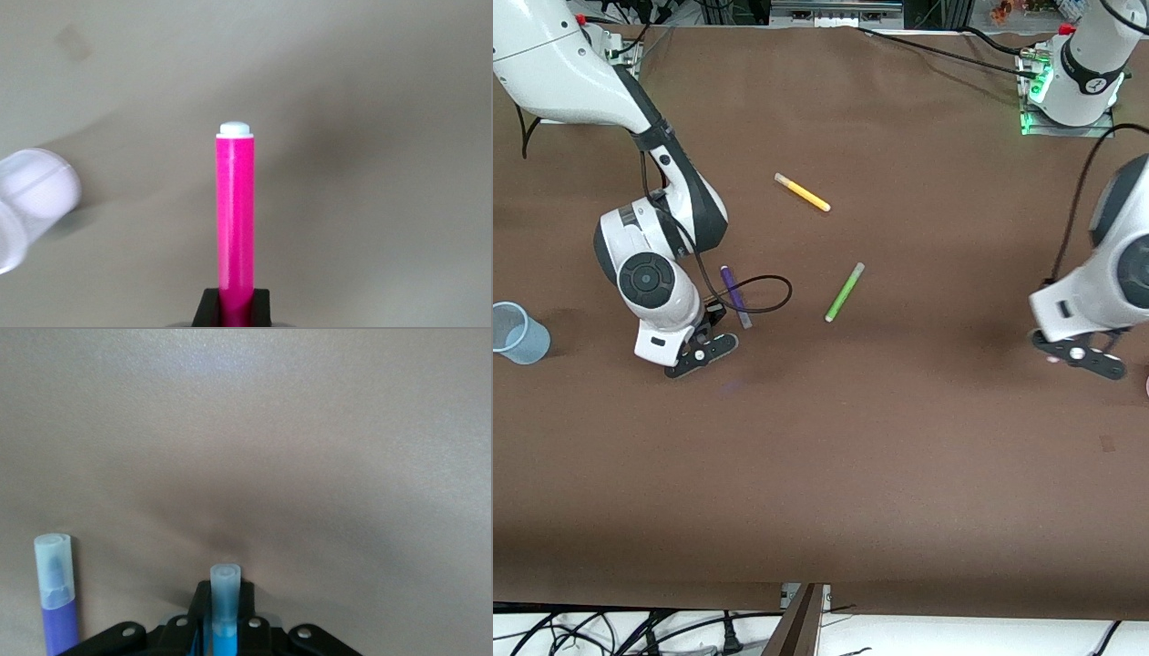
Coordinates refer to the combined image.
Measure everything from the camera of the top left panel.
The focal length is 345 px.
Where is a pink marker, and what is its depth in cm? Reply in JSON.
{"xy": [235, 219], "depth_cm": 13.9}
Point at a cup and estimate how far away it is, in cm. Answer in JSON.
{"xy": [15, 212], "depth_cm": 28.4}
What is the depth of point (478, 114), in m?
0.316
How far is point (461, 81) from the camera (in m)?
0.305
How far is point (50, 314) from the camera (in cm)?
45.5
